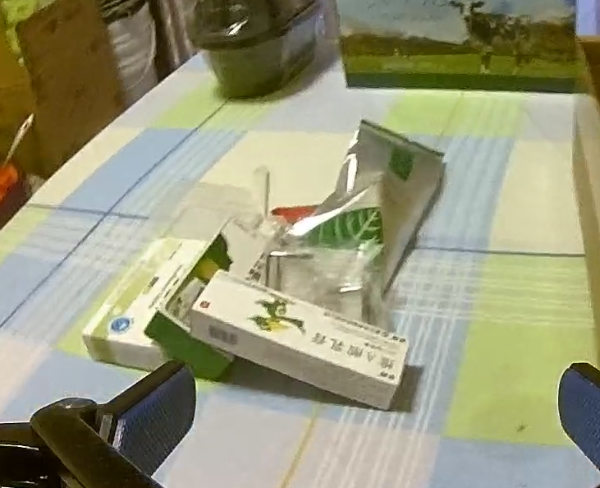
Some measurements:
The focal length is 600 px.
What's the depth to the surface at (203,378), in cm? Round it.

39 cm

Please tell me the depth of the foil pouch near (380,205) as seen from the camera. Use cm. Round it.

45 cm

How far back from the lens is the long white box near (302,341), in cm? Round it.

35 cm

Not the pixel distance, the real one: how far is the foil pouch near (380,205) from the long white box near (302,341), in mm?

148 mm

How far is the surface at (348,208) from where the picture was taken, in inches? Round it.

18 in

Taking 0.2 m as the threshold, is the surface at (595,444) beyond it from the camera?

no

